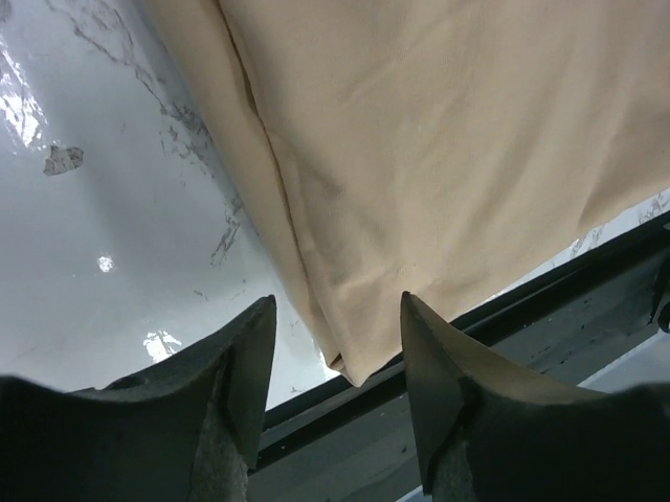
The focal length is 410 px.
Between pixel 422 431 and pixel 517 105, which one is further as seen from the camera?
pixel 517 105

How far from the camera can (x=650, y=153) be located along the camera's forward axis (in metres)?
0.22

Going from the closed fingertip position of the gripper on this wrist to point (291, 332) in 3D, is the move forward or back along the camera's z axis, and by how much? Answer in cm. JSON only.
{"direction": "forward", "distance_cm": 3.4}

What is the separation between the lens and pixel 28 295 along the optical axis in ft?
0.41

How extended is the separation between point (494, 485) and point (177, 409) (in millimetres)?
51

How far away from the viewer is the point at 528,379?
3.06 inches

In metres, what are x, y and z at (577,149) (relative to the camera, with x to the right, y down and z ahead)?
(0.116, -0.051, 0.200)

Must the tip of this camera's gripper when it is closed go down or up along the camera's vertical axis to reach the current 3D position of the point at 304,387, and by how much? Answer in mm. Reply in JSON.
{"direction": "down", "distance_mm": 49}

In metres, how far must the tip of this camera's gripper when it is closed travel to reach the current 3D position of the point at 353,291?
0.03

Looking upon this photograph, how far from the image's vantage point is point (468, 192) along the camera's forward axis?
180mm

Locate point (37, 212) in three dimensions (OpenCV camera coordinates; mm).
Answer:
(-87, -11, 116)

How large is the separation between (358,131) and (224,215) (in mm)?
55

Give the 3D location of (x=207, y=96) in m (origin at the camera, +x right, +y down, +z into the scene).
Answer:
(-0.039, -0.046, 0.120)

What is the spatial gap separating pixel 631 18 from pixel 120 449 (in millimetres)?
244

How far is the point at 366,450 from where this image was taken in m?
0.26

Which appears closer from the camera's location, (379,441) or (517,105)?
(517,105)

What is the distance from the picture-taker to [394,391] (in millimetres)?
245

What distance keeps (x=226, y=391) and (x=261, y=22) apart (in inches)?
3.73

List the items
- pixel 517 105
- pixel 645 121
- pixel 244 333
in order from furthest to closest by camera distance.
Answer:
pixel 645 121
pixel 517 105
pixel 244 333

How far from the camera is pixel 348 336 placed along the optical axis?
180 mm

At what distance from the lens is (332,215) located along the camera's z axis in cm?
15.0

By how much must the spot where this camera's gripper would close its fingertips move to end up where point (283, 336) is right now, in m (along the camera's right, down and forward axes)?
(-0.024, 0.019, 0.033)

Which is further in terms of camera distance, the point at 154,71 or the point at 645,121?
the point at 645,121

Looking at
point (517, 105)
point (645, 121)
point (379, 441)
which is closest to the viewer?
point (517, 105)

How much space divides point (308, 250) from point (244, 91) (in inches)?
2.36

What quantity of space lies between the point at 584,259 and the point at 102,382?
293 millimetres

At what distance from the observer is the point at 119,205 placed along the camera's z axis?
0.412 ft
